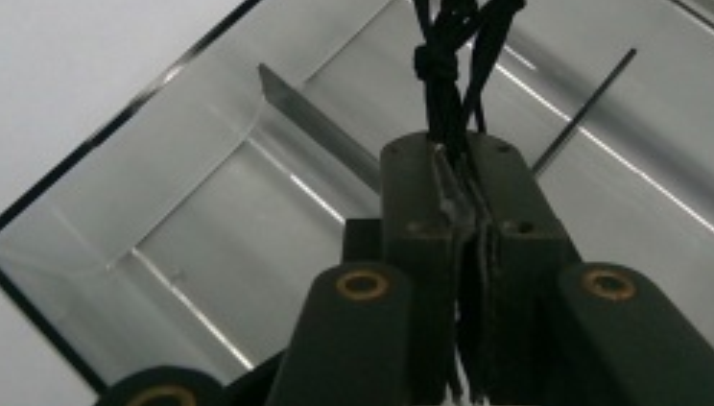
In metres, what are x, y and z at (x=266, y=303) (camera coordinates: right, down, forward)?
(-0.021, 0.023, 0.150)

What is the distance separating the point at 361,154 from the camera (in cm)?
14.2

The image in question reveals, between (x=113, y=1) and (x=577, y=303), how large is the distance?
0.515 ft

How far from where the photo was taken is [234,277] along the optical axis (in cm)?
15.2

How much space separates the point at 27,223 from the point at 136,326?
0.142ft

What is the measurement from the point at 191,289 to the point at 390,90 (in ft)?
0.230

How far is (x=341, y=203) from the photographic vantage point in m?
0.156

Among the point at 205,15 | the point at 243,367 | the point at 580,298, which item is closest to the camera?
the point at 580,298

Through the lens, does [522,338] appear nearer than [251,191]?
Yes

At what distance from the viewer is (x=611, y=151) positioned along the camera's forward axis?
0.158m

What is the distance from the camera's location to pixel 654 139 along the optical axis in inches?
6.22

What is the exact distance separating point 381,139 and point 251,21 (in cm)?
4.9

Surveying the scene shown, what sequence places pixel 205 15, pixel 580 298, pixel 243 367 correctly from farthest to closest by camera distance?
1. pixel 205 15
2. pixel 243 367
3. pixel 580 298

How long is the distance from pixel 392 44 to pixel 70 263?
9.5cm

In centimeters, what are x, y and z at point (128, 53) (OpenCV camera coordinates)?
(-6.2, -4.1, 17.0)

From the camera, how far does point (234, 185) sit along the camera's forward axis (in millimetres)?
158

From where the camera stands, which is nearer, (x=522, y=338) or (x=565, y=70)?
(x=522, y=338)

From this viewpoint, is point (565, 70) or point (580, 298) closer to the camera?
point (580, 298)

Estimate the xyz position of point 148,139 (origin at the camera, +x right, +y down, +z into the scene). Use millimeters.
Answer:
(-42, -13, 127)

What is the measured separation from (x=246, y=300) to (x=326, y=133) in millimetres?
43

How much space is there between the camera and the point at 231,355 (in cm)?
14.7

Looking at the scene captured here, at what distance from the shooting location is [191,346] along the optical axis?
0.148 m

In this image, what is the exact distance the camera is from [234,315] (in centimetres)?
14.9
